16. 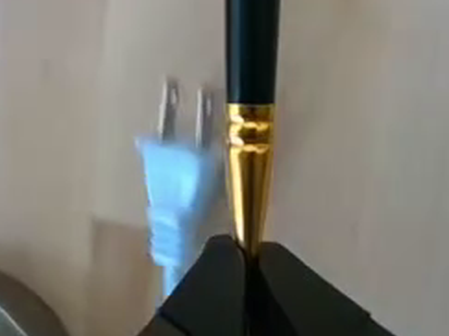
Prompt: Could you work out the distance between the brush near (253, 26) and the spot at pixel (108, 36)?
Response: The straight-line distance between the brush near (253, 26) and the spot at pixel (108, 36) is 0.101 meters.

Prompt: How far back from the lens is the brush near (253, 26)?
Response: The estimated depth of the brush near (253, 26) from the camera is 0.095 meters.

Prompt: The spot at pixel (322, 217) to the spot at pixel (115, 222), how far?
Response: The spot at pixel (115, 222) lies at a distance from the spot at pixel (322, 217) of about 0.067 meters.

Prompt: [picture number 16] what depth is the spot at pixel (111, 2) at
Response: The camera is separated from the spot at pixel (111, 2) by 0.184 meters.

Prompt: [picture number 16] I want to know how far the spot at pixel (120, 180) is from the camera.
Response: The depth at the spot at pixel (120, 180) is 0.192 meters.

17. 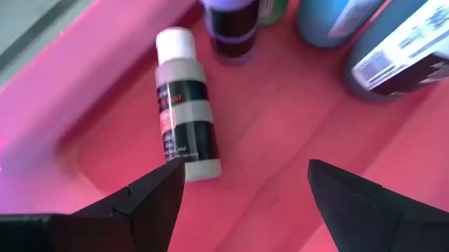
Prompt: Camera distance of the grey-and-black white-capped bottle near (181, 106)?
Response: The image puts the grey-and-black white-capped bottle near (181, 106) at a depth of 0.139 meters.

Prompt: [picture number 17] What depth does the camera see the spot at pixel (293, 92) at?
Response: The spot at pixel (293, 92) lies at roughly 0.169 meters from the camera.

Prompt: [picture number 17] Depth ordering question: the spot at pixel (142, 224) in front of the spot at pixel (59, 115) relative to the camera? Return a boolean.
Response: True

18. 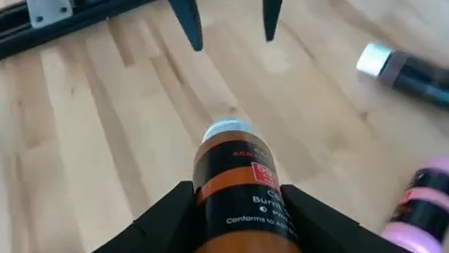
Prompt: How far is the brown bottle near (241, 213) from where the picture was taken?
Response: Relative to the camera, the brown bottle near (241, 213) sits at a depth of 0.082 meters.

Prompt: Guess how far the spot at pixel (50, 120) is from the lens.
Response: Relative to the camera, the spot at pixel (50, 120) sits at a depth of 0.326 meters.

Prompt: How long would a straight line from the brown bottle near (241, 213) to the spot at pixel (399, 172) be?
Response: The actual distance between the brown bottle near (241, 213) and the spot at pixel (399, 172) is close to 0.233 meters.

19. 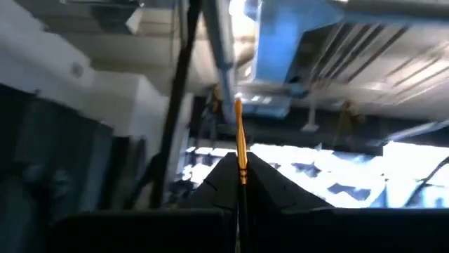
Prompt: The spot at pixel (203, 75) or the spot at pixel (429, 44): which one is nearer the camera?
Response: Looking at the spot at pixel (203, 75) and the spot at pixel (429, 44), the camera sits closer to the spot at pixel (429, 44).

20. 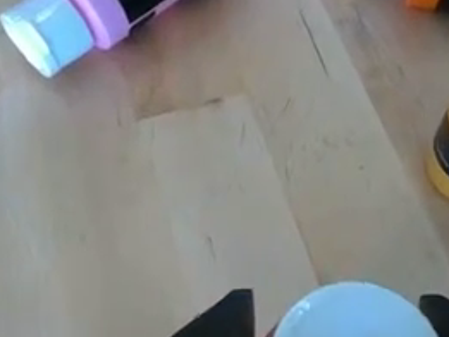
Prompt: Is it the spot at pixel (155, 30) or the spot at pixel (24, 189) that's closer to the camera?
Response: Measured from the camera, the closer of the spot at pixel (155, 30) and the spot at pixel (24, 189) is the spot at pixel (24, 189).

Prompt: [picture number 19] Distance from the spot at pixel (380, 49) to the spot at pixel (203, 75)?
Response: The segment joining the spot at pixel (203, 75) and the spot at pixel (380, 49) has a length of 2.596 meters.

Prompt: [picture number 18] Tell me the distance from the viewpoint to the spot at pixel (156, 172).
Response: Measured from the camera, the spot at pixel (156, 172) is 0.285 meters away.

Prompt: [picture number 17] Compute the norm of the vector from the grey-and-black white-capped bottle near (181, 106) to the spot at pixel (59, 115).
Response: The grey-and-black white-capped bottle near (181, 106) and the spot at pixel (59, 115) are 0.079 meters apart.

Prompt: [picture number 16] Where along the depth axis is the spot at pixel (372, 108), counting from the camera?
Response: The estimated depth of the spot at pixel (372, 108) from the camera is 0.167 meters.

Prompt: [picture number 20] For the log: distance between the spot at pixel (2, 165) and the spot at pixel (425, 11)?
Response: Taking depth into account, the spot at pixel (2, 165) and the spot at pixel (425, 11) are 0.183 meters apart.

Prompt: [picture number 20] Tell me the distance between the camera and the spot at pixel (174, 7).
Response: Looking through the camera, the spot at pixel (174, 7) is about 0.247 meters away.

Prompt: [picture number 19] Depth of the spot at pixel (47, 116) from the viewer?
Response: Along the camera's viewing axis, the spot at pixel (47, 116) is 2.615 meters out.

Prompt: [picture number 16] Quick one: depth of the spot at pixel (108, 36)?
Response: The image puts the spot at pixel (108, 36) at a depth of 0.186 meters.

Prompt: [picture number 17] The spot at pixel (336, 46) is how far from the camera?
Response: Seen from the camera, the spot at pixel (336, 46) lies at a depth of 0.165 meters.

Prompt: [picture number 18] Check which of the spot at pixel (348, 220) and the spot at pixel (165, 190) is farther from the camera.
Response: Of the spot at pixel (348, 220) and the spot at pixel (165, 190), the more distant from the viewpoint is the spot at pixel (165, 190).

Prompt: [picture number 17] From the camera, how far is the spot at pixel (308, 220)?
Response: The spot at pixel (308, 220) sits 0.154 meters from the camera.

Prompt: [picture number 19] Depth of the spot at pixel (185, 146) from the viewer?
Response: From the lens, the spot at pixel (185, 146) is about 4.676 meters away.

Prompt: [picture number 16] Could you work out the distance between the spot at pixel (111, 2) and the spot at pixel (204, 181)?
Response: The direct distance between the spot at pixel (111, 2) and the spot at pixel (204, 181) works out to 0.064 meters.

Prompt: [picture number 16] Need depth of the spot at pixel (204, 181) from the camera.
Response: The camera is separated from the spot at pixel (204, 181) by 0.170 meters.

